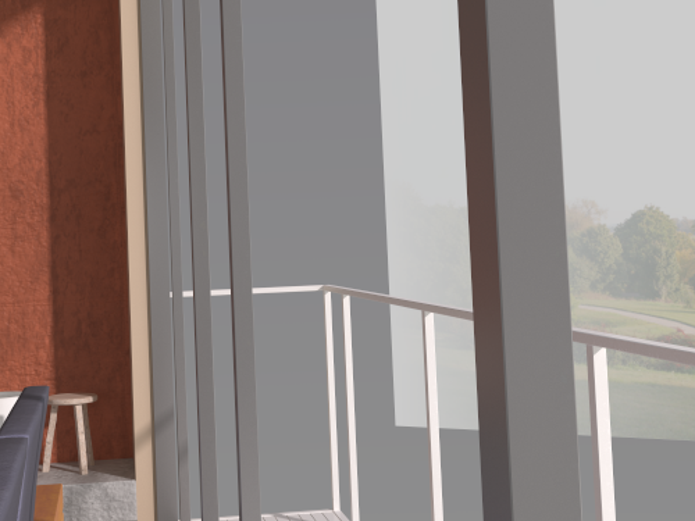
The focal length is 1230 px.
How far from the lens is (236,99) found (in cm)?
231

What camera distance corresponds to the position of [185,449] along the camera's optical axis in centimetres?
449

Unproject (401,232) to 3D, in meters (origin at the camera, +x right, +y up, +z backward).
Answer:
(1.01, 0.54, -23.61)

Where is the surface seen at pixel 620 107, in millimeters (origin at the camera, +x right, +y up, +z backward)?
(4724, 2660, -21516)

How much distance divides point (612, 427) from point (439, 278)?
405cm

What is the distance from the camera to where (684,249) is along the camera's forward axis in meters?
21.1

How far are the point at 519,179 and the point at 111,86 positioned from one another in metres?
5.55

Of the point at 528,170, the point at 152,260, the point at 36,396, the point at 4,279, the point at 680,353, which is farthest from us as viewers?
the point at 4,279

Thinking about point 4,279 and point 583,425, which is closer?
point 4,279

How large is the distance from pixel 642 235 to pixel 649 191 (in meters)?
0.77

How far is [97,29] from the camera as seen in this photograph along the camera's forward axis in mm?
5957

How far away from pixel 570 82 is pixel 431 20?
9.82 feet

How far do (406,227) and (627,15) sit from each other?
561 cm

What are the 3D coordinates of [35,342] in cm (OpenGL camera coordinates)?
(-151, -40, -592)

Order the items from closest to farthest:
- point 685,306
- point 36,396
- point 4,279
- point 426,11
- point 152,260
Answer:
point 36,396 → point 152,260 → point 4,279 → point 685,306 → point 426,11

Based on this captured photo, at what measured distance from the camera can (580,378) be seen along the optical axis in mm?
22069

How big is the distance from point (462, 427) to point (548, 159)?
75.0ft

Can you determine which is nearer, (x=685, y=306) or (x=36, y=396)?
(x=36, y=396)

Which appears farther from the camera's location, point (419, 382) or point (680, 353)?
point (419, 382)

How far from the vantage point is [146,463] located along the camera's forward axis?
5456mm

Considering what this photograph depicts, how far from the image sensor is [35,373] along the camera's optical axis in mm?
5921

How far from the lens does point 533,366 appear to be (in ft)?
2.05

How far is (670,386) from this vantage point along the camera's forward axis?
21.3 metres
